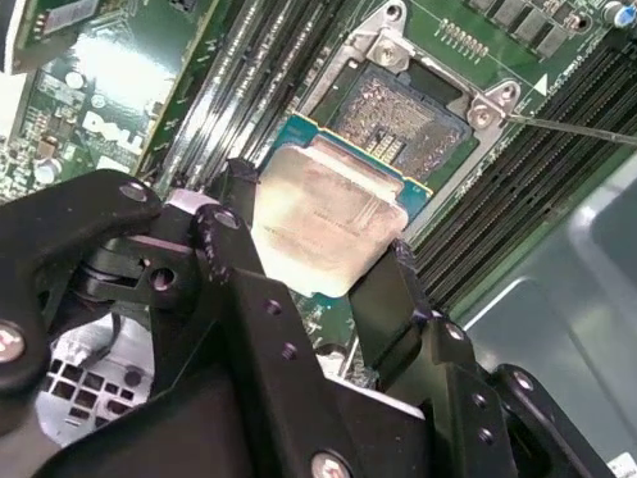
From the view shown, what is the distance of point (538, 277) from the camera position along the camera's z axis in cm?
23.8

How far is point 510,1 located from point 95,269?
16.6cm

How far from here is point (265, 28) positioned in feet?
0.62

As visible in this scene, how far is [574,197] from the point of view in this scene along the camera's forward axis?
233 millimetres

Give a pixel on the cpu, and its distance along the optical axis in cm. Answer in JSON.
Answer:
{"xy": [332, 221], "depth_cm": 14.3}

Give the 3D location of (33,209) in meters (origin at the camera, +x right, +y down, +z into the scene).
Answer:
(-0.047, -0.005, 0.080)

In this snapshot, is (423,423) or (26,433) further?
(423,423)

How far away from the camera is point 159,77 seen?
19.8 cm

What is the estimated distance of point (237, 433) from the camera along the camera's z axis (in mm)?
68

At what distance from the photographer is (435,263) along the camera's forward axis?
0.25 meters

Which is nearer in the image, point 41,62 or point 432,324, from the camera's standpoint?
point 432,324

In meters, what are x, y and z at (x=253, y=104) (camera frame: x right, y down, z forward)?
(-0.026, -0.053, 0.203)

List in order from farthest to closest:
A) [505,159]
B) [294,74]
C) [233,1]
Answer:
1. [505,159]
2. [294,74]
3. [233,1]

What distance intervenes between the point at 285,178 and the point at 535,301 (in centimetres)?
15.1

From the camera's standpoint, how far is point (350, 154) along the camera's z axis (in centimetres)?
13.8

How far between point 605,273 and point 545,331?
3.3cm

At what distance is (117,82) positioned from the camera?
19.8 cm

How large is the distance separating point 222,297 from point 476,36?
15.6 centimetres
